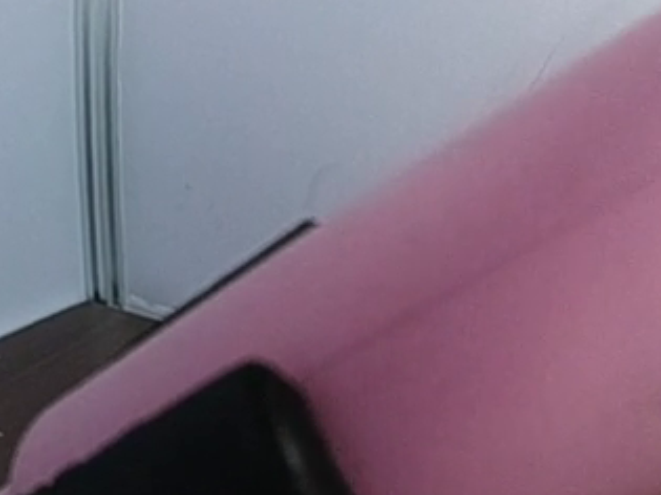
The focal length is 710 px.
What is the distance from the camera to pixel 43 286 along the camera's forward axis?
0.651 meters

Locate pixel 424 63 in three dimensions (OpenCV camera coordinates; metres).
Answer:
(0.074, -0.143, 0.538)

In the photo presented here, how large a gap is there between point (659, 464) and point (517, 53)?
50.5 centimetres

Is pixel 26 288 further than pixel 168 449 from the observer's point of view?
Yes

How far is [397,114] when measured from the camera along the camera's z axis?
55.8 cm

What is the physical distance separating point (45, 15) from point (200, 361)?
0.655 metres

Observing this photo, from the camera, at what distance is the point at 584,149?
43mm

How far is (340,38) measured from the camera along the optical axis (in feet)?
1.850

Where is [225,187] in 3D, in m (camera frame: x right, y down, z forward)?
(-0.096, -0.056, 0.647)

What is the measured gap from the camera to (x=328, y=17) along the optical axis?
22.27 inches

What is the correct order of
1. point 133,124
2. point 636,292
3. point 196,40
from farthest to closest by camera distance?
point 133,124 → point 196,40 → point 636,292

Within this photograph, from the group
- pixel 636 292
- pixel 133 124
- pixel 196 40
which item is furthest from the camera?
pixel 133 124

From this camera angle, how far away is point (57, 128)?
643mm

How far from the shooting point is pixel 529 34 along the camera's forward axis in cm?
49.7

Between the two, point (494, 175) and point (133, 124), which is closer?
point (494, 175)

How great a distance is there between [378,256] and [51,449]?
3.2 cm

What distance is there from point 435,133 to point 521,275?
51.9cm

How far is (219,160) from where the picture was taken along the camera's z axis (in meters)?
0.643

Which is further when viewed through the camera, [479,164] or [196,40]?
[196,40]

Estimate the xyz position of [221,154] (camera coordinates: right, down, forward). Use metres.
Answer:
(-0.099, -0.086, 0.640)

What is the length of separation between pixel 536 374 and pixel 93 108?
69.0 centimetres

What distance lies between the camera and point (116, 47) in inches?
26.14

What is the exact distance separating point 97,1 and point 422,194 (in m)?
0.682
